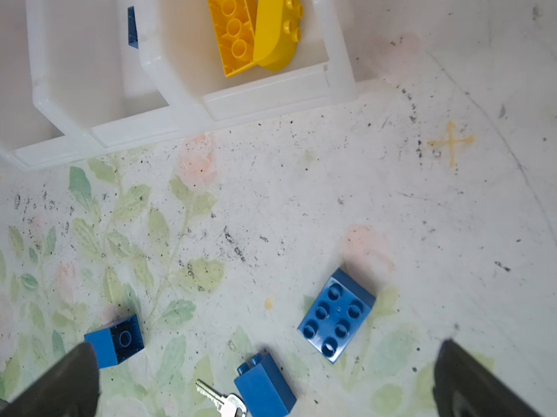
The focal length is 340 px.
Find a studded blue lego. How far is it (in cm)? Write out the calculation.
Location: (333, 320)
Edge pixels: (314, 346), (357, 284)
Span in the image = sqrt((357 - 314)^2 + (346 - 284)^2) = 75 px
True span: about 5.1 cm
Distance from the camera = focal length * true span / span in the image = 340 * 5.1 / 75 = 23.1 cm
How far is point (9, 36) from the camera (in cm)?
36.5
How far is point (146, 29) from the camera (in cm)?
22.4
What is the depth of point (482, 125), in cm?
20.8
